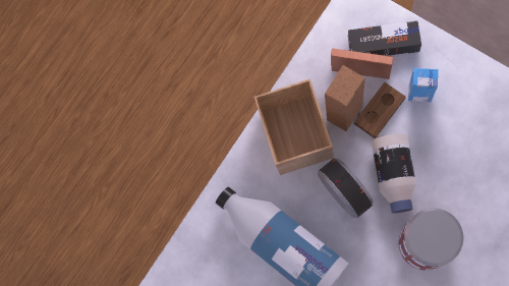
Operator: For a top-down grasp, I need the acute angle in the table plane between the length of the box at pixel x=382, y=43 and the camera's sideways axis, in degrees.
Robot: 6 degrees
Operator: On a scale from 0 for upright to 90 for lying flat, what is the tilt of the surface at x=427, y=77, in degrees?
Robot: 90 degrees
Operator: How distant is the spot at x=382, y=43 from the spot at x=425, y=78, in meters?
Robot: 0.100 meters
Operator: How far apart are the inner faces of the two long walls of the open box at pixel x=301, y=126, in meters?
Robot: 0.076 meters
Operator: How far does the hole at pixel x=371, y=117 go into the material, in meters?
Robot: 0.006 meters
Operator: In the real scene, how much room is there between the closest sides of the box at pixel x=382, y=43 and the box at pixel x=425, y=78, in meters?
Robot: 0.048 meters
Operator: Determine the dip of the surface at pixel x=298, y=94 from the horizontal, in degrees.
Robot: 90 degrees
